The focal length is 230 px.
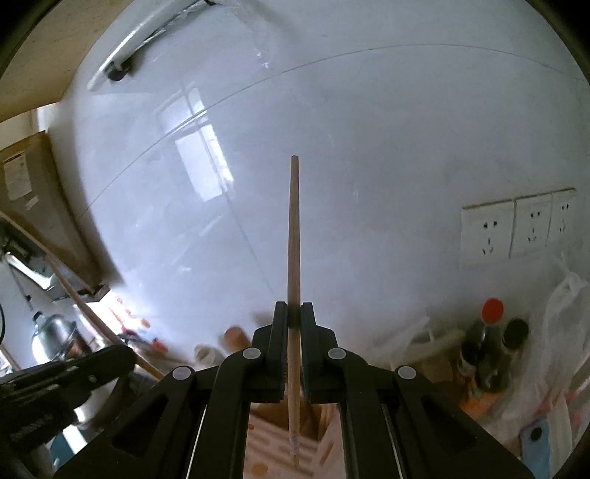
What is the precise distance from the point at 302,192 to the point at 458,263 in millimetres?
222

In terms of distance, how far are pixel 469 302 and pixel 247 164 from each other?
0.365m

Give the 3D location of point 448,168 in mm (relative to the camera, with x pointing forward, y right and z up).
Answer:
(195, 164, 87)

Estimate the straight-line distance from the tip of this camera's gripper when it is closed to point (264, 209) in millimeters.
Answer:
164

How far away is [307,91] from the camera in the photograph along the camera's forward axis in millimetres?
189

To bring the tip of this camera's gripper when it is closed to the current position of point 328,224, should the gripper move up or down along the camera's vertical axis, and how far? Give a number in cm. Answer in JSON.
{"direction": "up", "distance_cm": 6.4}

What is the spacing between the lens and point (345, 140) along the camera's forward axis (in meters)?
0.208

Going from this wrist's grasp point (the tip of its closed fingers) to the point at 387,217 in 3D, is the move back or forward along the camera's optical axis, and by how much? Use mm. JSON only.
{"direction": "forward", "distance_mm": 109}

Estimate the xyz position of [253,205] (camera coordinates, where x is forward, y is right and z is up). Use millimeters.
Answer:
(265, -53, 52)

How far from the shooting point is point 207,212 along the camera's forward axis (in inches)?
11.14

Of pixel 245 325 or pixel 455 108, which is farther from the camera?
pixel 245 325

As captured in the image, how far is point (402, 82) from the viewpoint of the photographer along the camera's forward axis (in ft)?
0.533

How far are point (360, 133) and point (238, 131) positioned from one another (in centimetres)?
13.2

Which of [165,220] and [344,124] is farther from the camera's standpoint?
[165,220]

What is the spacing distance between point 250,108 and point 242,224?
0.469 feet

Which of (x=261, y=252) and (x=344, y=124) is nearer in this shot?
(x=344, y=124)

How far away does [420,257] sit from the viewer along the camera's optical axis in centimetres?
25.2

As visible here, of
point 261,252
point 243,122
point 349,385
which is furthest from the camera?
point 261,252

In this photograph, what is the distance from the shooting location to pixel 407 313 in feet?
0.968

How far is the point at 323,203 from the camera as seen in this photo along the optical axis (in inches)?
9.74

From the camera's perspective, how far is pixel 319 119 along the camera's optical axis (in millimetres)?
203

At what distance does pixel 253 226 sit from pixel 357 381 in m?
0.240

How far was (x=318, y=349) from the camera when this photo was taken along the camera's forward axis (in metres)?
0.081

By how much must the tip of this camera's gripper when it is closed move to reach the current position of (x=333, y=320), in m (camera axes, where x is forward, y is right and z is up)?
(0.198, 0.053, -0.071)

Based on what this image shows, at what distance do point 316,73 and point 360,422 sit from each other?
0.851ft

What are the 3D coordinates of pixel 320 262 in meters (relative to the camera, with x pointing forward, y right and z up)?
(0.285, 0.029, -0.017)

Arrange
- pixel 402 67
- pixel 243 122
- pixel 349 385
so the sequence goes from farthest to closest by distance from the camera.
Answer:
pixel 243 122 > pixel 402 67 > pixel 349 385
